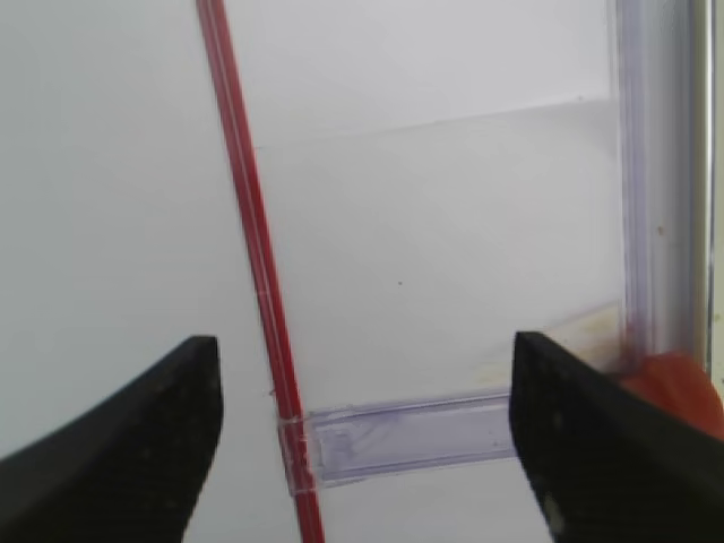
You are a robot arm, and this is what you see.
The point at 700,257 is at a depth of 246 mm.
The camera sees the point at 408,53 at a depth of 222 mm.
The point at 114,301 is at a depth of 247 mm.
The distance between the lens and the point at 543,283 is 249 mm.
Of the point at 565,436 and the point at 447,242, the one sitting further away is the point at 447,242.
